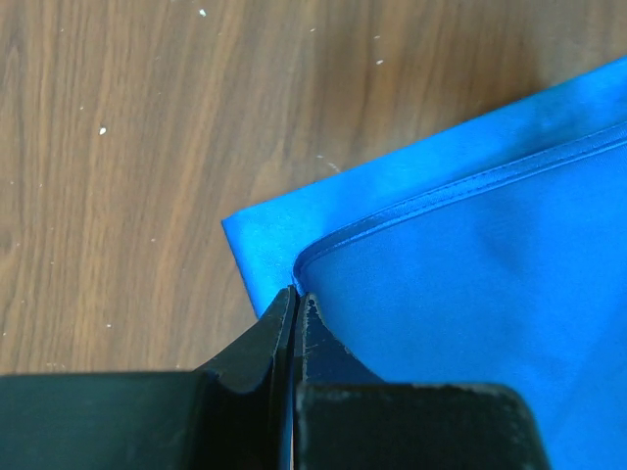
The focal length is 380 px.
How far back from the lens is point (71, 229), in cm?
Somewhere near 22 cm.
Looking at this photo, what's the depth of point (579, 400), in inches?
Somewhere near 7 in.
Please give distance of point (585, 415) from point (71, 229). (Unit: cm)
roughly 28 cm
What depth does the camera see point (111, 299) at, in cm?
It's roughly 22 cm from the lens.
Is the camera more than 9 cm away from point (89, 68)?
yep
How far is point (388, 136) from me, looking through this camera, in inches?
Close to 7 in.
